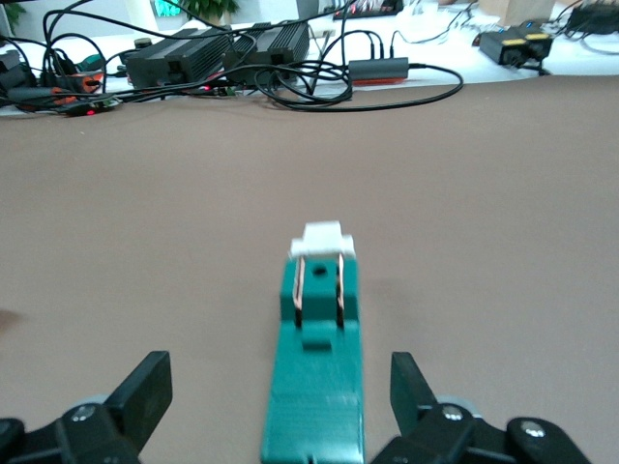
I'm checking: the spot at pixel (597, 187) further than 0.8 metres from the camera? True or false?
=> false
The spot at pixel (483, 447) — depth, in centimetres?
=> 10.0 centimetres
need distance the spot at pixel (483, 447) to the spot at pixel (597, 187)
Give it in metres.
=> 0.311 metres
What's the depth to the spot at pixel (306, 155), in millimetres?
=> 412 millimetres
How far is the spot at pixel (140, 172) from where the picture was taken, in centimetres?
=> 41.9 centimetres
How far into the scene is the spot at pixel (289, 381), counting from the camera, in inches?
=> 6.9 inches
